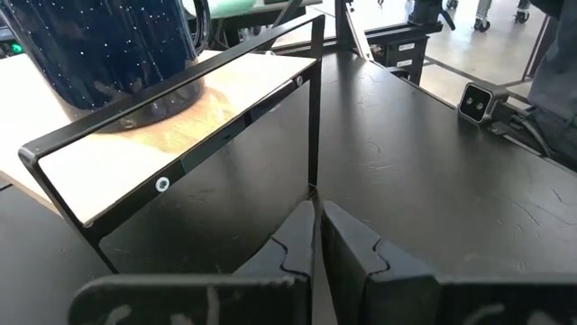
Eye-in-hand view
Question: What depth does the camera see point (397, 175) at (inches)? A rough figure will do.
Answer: 14 in.

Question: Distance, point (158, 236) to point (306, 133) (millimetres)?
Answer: 250 mm.

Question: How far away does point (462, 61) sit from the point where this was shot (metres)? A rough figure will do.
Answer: 3.06 m.

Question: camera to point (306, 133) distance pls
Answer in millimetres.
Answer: 449 mm.

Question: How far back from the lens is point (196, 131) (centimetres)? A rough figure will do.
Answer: 17 cm.

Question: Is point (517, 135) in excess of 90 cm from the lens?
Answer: No.

